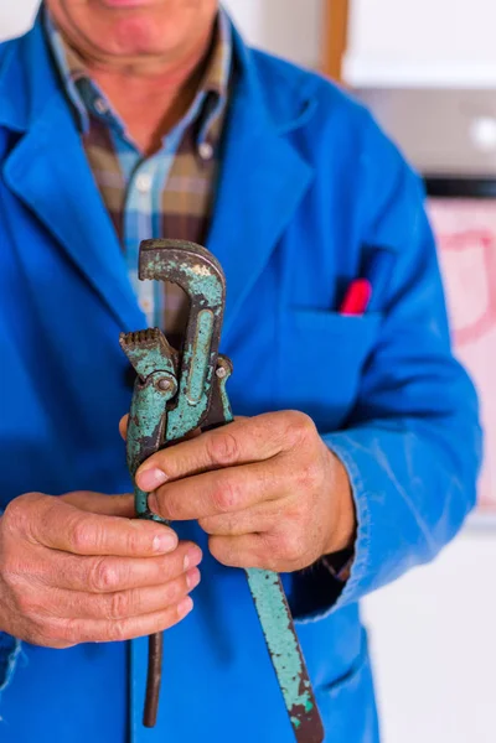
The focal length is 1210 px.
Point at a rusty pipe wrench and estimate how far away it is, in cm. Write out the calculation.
Location: (202, 408)
Edges: (150, 240), (299, 742)
Size in pixels = sqrt((299 - 150)^2 + (742 - 240)^2) = 524 px
Actual size ≈ 31.2 cm
Depth = focal length * actual size / size in pixels = 1210 * 31.2 / 524 = 72.0 cm
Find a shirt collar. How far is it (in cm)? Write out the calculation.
Location: (103, 109)
Edges: (61, 79), (227, 82)
Size in pixels = sqrt((227 - 61)^2 + (82 - 79)^2) = 166 px
Actual size ≈ 13.2 cm
Depth = focal length * actual size / size in pixels = 1210 * 13.2 / 166 = 96.2 cm
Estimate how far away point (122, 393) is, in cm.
91.1
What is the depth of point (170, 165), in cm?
96.3
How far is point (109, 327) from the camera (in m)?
0.901
